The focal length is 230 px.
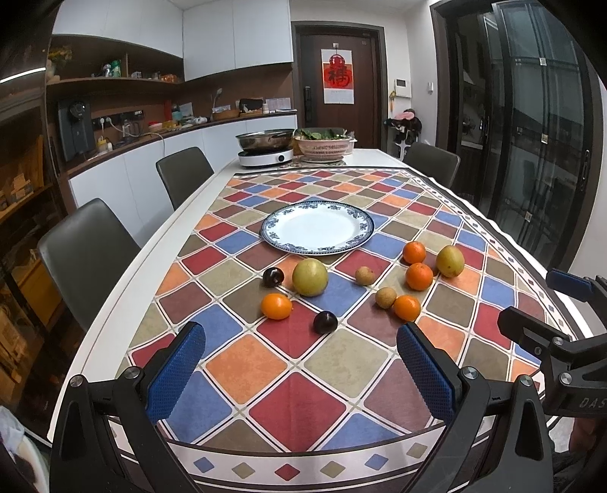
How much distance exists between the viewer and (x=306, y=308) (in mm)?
293

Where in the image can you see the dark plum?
(325, 322)

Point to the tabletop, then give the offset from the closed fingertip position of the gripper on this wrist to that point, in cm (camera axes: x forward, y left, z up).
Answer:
[114, 341], offset (11.1, 27.0, -8.6)

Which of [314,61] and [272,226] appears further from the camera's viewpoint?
[314,61]

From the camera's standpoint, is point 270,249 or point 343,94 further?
point 343,94

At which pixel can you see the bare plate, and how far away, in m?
(316, 226), 0.465 m

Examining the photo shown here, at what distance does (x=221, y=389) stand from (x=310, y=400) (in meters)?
0.092

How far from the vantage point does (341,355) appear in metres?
0.233

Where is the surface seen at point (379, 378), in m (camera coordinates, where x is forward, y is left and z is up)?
(0.205, -0.080, -0.123)

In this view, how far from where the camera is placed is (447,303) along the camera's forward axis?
27.5 centimetres

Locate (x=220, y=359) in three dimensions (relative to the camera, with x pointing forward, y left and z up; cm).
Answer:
(23.5, 9.0, -11.5)

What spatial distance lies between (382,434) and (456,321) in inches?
6.97

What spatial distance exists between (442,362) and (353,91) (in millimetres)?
2755

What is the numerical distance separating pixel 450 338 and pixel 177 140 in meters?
1.851

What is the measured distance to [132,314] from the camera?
28.7 centimetres

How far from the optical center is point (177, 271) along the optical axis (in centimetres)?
37.4

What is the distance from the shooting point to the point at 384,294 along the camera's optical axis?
27.5 centimetres

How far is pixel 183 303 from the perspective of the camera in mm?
308

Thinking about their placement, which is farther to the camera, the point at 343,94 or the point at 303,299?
the point at 343,94

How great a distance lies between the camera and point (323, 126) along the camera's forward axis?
227.2 cm
